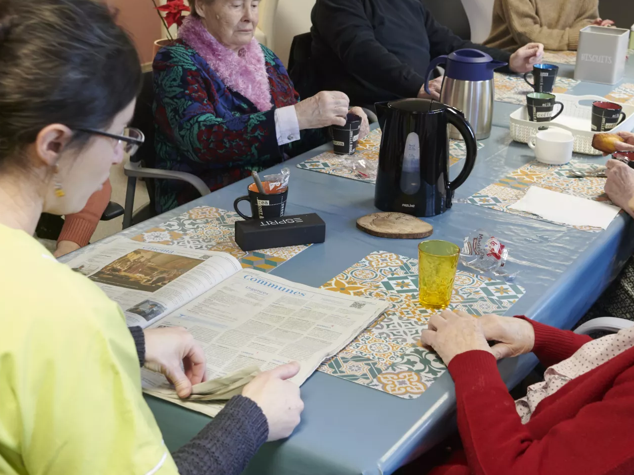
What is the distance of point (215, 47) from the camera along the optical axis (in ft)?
7.46

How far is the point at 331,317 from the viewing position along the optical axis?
4.32 feet

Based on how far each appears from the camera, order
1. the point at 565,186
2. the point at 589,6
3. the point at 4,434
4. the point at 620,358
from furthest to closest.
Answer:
the point at 589,6 > the point at 565,186 > the point at 620,358 > the point at 4,434

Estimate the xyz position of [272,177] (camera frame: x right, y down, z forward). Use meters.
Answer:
(-0.09, -0.12, 1.64)

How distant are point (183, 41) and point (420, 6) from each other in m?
1.50

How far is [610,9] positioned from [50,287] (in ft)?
18.7

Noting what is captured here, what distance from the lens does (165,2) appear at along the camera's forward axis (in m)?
4.92

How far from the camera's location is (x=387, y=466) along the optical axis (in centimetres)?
100

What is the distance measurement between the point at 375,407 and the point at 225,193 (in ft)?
2.99

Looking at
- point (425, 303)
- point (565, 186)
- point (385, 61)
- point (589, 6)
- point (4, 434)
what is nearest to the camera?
point (4, 434)

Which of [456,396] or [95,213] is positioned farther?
[95,213]

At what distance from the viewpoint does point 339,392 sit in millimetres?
1129

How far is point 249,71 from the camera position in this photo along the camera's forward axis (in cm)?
235

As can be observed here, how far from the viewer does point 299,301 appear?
53.7 inches

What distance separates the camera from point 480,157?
2222 millimetres

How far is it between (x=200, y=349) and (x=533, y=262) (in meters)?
0.72

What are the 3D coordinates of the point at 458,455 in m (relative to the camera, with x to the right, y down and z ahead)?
(0.22, 0.33, 1.23)

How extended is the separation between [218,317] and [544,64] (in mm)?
2005

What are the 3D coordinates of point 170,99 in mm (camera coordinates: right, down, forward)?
(-397, -374, 2169)

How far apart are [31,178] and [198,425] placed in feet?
1.32

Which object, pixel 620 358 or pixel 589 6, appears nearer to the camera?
pixel 620 358

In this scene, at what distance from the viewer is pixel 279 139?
2155 mm

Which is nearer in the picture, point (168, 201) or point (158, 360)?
point (158, 360)
